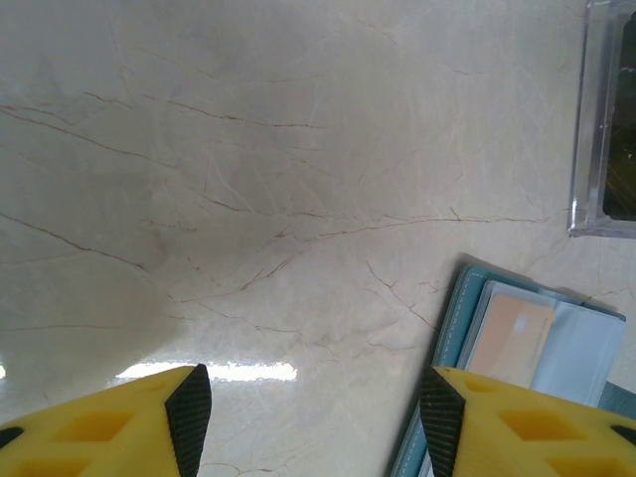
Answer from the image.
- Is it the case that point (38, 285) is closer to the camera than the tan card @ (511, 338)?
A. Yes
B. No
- A
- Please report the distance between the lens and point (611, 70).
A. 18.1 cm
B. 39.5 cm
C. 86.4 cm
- A
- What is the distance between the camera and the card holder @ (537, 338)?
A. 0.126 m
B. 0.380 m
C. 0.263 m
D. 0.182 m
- D
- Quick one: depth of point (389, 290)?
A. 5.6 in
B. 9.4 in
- A
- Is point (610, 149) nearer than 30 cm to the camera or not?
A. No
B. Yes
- B
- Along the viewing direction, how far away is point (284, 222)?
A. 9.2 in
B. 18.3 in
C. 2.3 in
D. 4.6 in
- D
